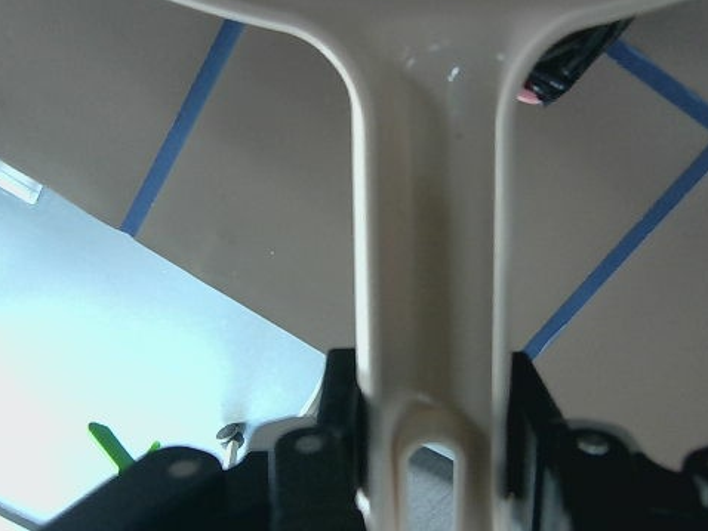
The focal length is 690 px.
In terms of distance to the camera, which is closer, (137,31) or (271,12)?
(271,12)

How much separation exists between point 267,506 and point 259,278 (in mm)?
293

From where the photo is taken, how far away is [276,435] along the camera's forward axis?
0.117 m

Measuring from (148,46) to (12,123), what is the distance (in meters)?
0.093

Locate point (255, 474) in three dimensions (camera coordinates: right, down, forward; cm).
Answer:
(-1.5, 3.3, 11.0)

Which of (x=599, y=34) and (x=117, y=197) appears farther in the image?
(x=117, y=197)

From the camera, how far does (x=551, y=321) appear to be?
1.249 feet

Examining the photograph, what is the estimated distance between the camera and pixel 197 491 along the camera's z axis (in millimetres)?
100

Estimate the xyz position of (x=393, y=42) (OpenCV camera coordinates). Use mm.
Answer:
(8, -43, 130)

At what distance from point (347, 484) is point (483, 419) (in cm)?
4.6

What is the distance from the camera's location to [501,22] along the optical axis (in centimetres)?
12.8

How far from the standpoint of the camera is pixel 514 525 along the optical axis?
0.138m

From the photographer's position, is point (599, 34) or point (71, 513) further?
point (599, 34)

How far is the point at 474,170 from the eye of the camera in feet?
0.427

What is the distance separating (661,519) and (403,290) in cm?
6.0

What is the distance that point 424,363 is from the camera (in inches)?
5.37

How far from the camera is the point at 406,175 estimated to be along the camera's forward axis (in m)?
0.132

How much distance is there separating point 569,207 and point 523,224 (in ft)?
0.083

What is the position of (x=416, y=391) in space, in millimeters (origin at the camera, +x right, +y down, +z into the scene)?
(13, 25, 138)

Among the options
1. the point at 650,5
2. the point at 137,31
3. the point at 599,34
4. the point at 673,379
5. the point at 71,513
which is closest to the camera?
the point at 71,513

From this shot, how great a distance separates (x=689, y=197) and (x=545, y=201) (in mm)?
72

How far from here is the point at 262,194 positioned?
37.6 cm

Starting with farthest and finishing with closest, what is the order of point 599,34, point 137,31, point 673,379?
point 673,379
point 137,31
point 599,34
